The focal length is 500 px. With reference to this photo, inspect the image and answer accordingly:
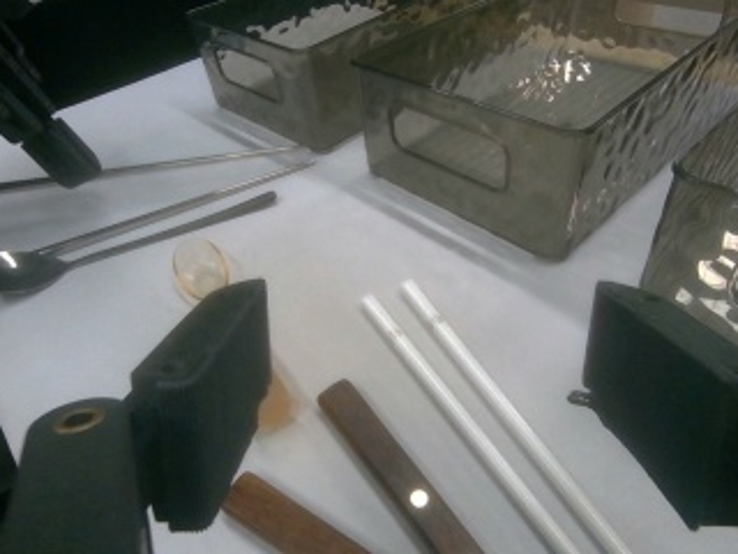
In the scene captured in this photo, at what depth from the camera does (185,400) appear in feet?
0.211

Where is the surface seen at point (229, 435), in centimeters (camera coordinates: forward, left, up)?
(7.7, 2.1, -2.4)

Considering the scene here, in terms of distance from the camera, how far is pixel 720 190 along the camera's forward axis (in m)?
0.171

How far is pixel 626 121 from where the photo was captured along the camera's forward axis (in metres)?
0.232

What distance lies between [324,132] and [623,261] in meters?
0.217

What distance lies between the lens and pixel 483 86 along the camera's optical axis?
39.0 cm

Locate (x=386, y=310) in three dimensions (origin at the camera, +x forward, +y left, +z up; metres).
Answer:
(0.254, -0.009, -0.017)

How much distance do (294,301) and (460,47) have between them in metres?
0.222

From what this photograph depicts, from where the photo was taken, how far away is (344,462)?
0.198 m

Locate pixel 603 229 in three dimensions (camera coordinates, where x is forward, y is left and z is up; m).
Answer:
(0.277, -0.131, 0.026)

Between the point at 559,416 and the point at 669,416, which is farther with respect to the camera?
the point at 559,416

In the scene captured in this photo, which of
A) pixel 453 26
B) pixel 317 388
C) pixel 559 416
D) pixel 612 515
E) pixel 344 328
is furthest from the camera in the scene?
pixel 453 26

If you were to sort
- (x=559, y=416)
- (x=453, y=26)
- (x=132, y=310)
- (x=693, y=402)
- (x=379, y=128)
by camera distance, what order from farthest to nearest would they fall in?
(x=453, y=26) → (x=379, y=128) → (x=132, y=310) → (x=559, y=416) → (x=693, y=402)

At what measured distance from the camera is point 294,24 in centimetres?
47.2

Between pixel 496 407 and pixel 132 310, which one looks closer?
pixel 496 407

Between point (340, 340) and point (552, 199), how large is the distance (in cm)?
12.2

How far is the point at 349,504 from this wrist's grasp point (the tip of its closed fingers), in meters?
0.108

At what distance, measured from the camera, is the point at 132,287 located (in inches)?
11.39

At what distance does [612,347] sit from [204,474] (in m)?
0.071

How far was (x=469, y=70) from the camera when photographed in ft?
1.213

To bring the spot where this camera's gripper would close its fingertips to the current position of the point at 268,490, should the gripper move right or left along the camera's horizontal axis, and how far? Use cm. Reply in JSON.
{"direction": "left", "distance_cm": 4.8}

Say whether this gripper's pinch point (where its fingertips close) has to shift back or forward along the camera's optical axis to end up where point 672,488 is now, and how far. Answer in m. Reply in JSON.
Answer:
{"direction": "back", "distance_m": 0.036}

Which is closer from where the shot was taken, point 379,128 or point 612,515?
point 612,515

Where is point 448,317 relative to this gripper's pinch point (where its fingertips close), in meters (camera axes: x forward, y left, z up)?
(0.133, -0.027, -0.013)

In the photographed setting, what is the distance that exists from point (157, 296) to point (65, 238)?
0.103 m

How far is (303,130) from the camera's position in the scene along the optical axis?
367mm

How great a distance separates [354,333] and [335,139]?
18.1cm
